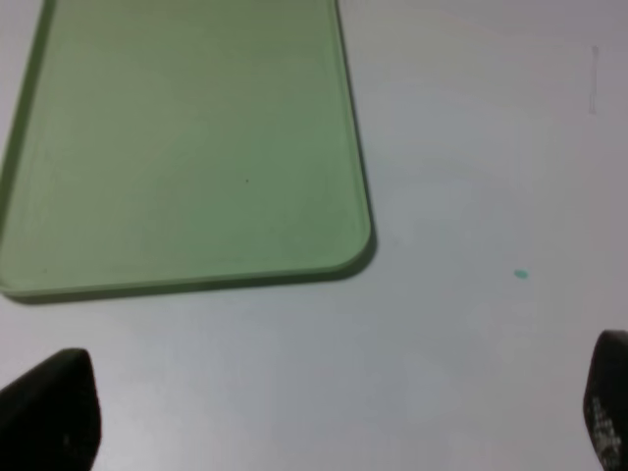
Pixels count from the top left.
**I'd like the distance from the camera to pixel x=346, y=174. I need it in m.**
around 0.447 m

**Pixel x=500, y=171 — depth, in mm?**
around 451 mm

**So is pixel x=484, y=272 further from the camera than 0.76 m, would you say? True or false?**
false

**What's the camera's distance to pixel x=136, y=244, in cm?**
around 41.5 cm

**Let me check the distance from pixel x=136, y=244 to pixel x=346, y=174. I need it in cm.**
around 16.0 cm

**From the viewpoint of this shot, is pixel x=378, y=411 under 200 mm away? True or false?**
false

